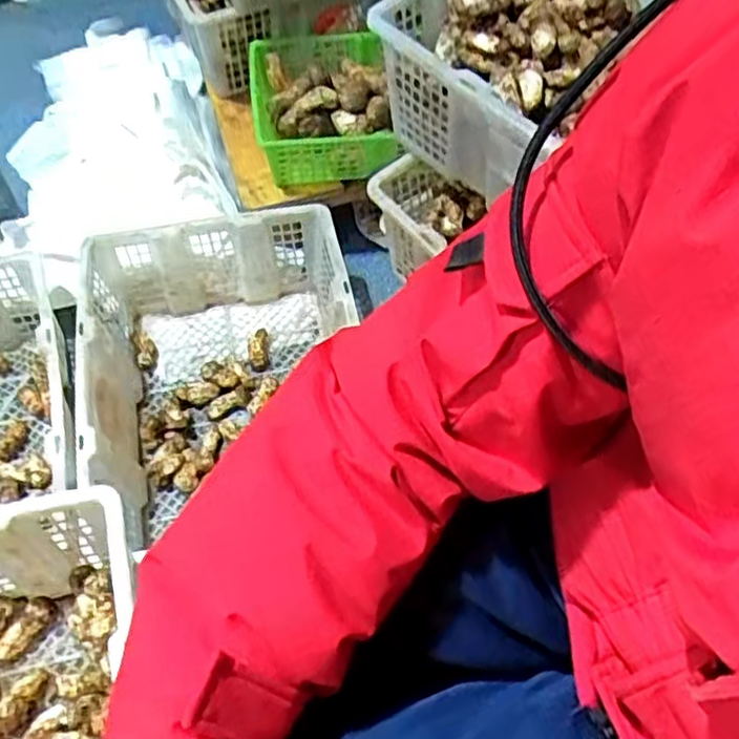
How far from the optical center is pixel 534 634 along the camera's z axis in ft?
1.524

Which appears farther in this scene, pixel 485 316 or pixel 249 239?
pixel 249 239

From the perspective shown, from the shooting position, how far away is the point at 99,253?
3.186ft

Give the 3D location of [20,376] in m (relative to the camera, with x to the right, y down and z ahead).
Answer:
(-0.506, 0.010, 1.052)

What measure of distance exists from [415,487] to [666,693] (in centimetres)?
15.4

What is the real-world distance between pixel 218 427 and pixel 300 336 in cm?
18.9

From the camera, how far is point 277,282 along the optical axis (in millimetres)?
1116

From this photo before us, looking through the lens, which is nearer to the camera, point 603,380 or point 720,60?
point 720,60

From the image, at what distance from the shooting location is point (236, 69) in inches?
45.45

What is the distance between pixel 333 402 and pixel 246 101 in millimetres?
930

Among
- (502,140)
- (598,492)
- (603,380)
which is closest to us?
(603,380)

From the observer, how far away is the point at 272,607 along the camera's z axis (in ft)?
1.181

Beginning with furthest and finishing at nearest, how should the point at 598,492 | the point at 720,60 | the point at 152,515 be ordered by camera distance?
1. the point at 152,515
2. the point at 598,492
3. the point at 720,60

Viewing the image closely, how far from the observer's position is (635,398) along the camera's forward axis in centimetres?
29.4

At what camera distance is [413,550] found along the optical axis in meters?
0.387

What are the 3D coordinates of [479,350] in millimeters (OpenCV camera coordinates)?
(51, -9, 340)

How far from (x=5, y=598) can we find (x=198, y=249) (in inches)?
20.32

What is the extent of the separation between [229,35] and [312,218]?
0.320m

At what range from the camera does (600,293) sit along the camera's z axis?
308 millimetres

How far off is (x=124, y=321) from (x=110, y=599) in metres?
0.511

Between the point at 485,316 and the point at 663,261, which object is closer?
the point at 663,261

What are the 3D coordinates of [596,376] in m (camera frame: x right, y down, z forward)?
(0.102, 0.003, 0.325)

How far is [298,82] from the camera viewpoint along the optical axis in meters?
1.043
